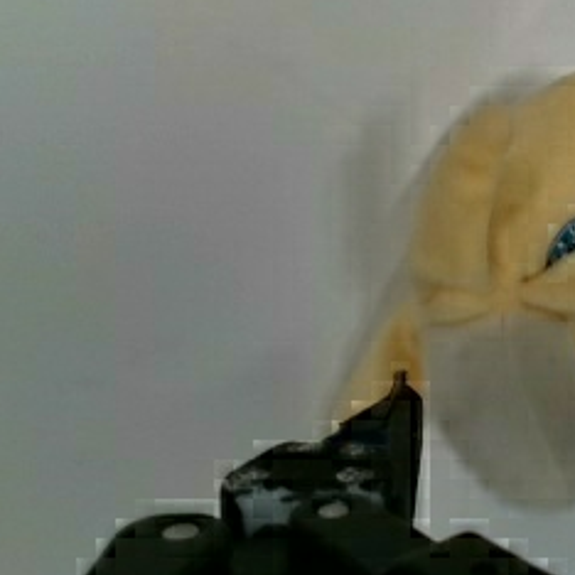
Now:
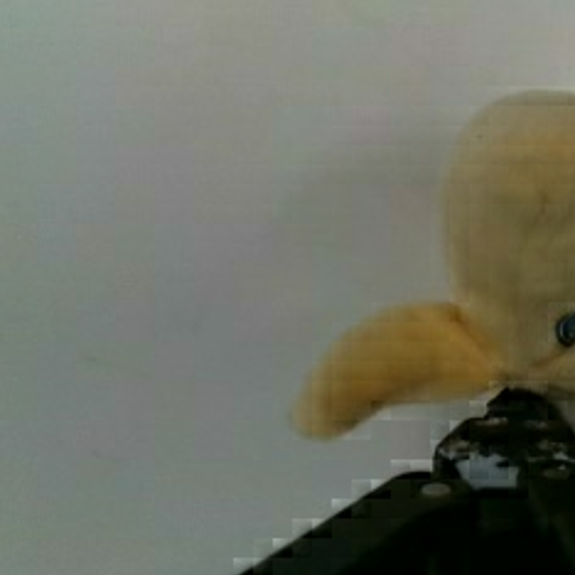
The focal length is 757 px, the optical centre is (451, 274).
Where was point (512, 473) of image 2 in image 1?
on the gripper
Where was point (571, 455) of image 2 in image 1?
on the gripper
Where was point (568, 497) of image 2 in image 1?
on the gripper
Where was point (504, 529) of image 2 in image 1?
on the gripper
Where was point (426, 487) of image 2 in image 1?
on the gripper
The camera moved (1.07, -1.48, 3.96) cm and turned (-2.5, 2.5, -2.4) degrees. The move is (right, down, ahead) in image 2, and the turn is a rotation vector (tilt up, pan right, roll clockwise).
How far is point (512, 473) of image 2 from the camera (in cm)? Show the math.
Same point in image 1: it moves with the camera, so can't triangulate
Depth ≈ 11.6 cm
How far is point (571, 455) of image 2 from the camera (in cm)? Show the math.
Same point in image 1: it moves with the camera, so can't triangulate
Depth ≈ 12.4 cm
